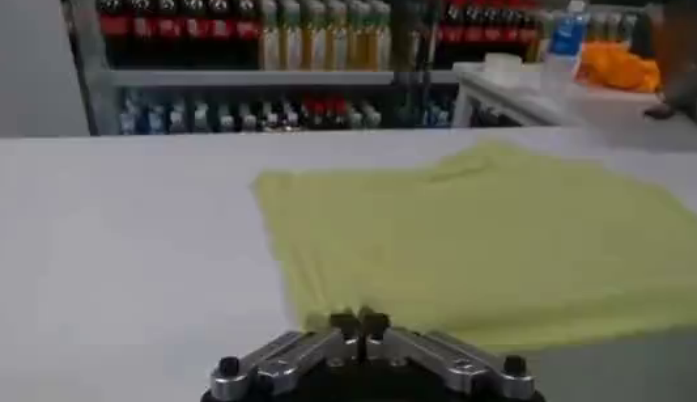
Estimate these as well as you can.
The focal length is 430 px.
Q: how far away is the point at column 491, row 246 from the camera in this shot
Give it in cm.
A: 44.7 cm
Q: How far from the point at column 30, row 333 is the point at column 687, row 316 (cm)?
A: 52.3 cm
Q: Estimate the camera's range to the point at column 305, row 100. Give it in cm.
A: 152.5 cm
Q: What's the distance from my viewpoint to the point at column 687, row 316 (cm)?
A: 37.1 cm
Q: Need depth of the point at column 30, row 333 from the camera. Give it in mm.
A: 301 mm
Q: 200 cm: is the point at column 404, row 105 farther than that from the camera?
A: no
